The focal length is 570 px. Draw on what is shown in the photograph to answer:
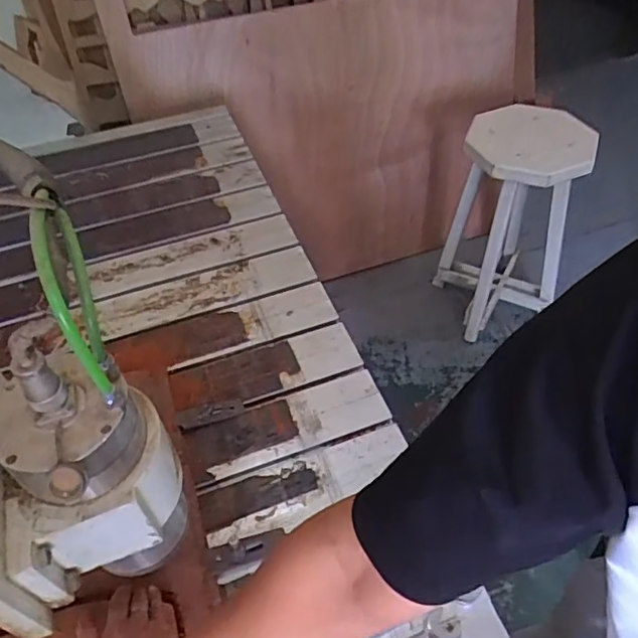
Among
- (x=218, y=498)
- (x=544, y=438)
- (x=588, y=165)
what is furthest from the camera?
(x=588, y=165)

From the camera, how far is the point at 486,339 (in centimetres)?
179.9

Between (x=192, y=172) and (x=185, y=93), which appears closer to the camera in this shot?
(x=192, y=172)

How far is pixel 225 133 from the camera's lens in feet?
4.256

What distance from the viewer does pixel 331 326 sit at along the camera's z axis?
90.4 cm

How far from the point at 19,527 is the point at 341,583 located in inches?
9.22

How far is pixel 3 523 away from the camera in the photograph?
40.0cm

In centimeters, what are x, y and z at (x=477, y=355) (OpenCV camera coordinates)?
(49.7, 11.5, 178.0)

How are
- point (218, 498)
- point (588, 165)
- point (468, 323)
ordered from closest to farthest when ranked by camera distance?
point (218, 498) < point (588, 165) < point (468, 323)

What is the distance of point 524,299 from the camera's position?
1849 millimetres

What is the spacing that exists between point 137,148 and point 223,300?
55.8 centimetres

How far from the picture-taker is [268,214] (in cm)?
109.3

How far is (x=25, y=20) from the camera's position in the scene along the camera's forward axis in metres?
1.651

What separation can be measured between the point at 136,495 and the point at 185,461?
0.337 metres

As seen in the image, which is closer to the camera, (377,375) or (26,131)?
(26,131)

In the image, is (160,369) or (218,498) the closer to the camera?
(218,498)

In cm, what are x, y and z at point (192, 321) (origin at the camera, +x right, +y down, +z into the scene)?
(-20.7, 0.4, 92.9)

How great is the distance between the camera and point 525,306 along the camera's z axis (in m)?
1.863

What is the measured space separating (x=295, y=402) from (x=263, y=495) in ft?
0.471

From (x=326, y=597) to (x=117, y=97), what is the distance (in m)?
1.617

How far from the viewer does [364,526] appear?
0.358 m

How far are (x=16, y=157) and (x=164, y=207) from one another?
28.43 inches

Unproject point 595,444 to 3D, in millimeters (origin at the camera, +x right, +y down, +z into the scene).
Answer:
(116, 53, 239)
